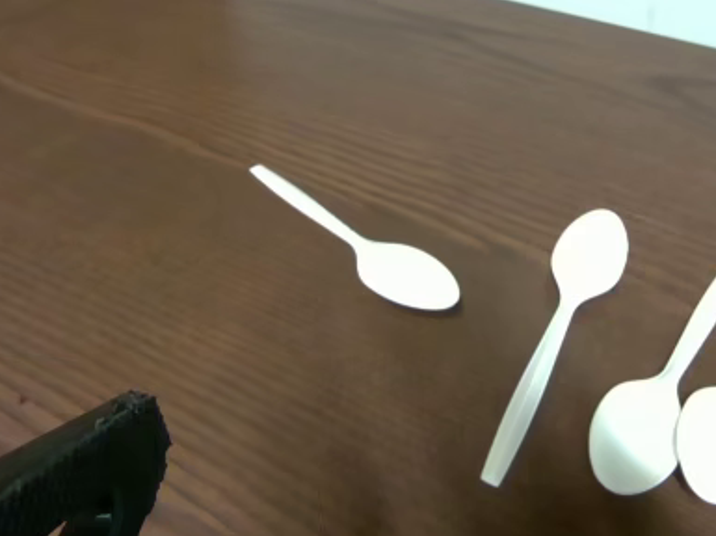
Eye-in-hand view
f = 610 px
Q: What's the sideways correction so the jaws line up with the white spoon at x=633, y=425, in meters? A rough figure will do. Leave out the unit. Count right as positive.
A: 0.08
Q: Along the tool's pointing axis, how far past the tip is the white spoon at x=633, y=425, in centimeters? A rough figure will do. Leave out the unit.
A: 11
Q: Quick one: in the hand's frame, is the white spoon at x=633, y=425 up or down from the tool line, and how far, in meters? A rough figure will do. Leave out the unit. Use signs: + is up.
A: -0.12
